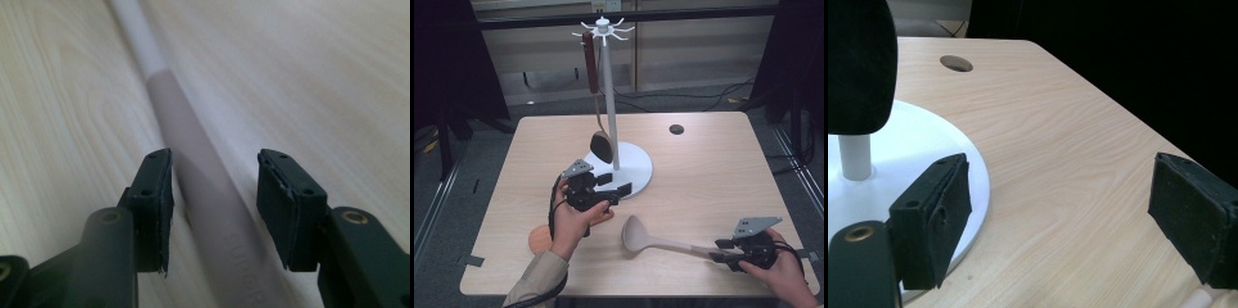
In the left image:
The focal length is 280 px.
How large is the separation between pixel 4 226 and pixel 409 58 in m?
0.210

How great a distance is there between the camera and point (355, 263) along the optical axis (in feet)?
0.178

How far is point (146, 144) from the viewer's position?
0.133 metres

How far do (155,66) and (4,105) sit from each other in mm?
87

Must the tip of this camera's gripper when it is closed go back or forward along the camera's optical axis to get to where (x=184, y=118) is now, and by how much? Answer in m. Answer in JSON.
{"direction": "forward", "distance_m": 0.022}

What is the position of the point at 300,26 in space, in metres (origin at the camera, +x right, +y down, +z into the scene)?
(0.053, -0.071, 0.157)

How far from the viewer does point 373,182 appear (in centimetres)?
11.9

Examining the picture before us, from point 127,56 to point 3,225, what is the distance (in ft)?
0.345

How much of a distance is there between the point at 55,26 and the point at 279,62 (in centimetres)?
13.9

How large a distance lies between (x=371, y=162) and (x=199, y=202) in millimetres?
78

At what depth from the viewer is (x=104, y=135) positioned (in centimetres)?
13.6

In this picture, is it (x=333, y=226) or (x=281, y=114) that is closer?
(x=333, y=226)

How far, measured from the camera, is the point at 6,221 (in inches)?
4.78

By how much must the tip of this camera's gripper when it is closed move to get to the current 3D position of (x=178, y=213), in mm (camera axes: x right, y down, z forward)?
(-14, 15, -1)

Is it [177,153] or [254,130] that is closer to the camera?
[177,153]

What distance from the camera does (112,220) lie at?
68 millimetres

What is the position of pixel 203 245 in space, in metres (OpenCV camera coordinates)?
(-0.001, 0.037, 0.111)

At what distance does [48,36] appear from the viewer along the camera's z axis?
6.55 inches

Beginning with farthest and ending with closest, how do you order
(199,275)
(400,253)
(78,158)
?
(78,158) → (199,275) → (400,253)

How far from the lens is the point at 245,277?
0.088 metres

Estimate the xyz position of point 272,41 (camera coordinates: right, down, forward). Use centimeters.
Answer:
(3.6, -6.1, 15.3)

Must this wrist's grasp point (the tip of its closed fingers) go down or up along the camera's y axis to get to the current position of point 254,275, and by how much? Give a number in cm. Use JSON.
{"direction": "down", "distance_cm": 3.0}

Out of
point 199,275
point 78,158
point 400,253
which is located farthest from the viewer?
point 78,158

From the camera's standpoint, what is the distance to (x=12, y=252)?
0.116 m

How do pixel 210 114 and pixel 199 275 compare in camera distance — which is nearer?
pixel 199 275

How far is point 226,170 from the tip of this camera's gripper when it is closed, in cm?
1.3

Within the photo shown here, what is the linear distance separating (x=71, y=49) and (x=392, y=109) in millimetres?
174
